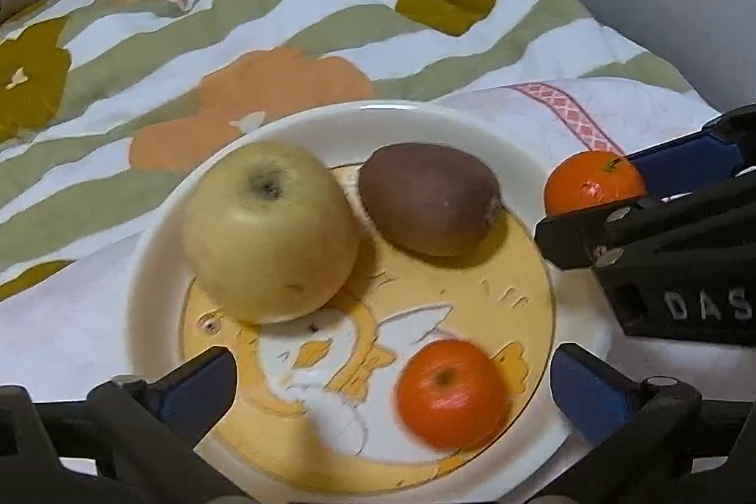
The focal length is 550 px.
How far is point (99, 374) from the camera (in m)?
0.224
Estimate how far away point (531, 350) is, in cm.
20.9
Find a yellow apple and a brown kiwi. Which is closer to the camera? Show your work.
Yellow apple: pixel (271, 233), depth ≈ 19.2 cm
Brown kiwi: pixel (431, 197), depth ≈ 22.3 cm
Compare the depths: 19.2 < 22.3
Answer: yellow apple
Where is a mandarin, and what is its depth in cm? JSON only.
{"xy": [451, 393], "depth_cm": 17.4}
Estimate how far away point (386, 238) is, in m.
0.241
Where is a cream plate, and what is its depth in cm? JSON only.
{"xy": [150, 276], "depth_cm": 22.3}
